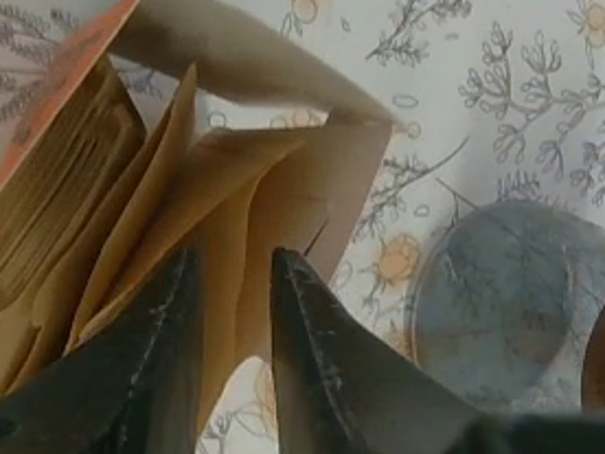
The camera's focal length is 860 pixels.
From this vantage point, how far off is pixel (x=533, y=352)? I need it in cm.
36.2 cm
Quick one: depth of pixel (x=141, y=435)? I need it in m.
0.072 m
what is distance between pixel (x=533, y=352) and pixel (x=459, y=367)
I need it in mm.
39 mm
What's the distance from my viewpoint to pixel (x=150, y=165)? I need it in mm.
156 mm
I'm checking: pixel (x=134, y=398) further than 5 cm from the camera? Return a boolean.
true
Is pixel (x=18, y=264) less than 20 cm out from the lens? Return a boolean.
true
